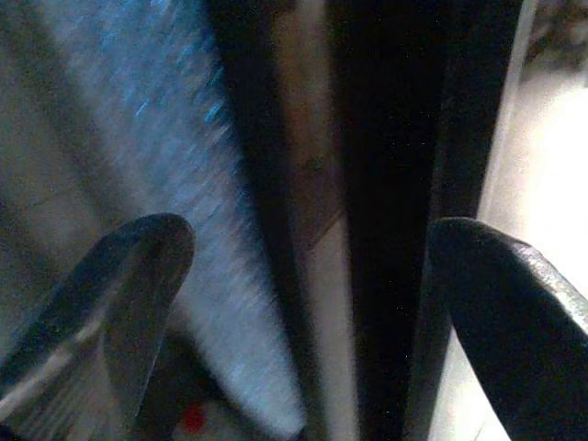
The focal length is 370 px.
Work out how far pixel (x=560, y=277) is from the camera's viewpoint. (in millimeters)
Roughly 66 mm.
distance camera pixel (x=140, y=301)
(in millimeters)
Roughly 68 mm.
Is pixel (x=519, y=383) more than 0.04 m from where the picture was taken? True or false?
True.
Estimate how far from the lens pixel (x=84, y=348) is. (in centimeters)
Roughly 5.4 cm.
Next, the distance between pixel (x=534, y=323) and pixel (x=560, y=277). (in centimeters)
Roughly 1.1 cm.
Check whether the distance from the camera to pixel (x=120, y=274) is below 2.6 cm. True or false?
False.
